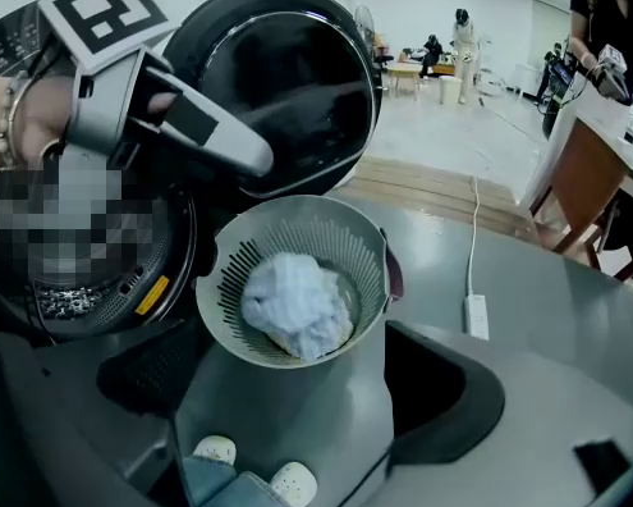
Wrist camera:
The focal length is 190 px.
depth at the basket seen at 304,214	44.4cm
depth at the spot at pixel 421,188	94.9cm
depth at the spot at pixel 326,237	49.1cm
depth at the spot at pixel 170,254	35.6cm
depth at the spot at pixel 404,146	149.0cm
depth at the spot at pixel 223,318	35.0cm
